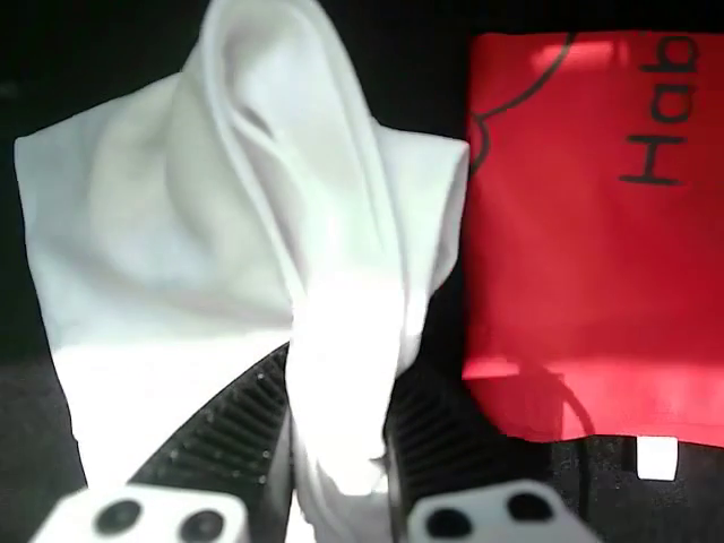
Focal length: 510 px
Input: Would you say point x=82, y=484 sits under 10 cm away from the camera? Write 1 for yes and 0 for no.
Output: 0
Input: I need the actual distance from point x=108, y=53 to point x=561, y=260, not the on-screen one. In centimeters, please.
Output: 17.9 cm
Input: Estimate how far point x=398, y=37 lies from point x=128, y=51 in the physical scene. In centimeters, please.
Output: 9.9 cm
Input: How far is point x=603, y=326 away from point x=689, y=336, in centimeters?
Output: 3.0 cm
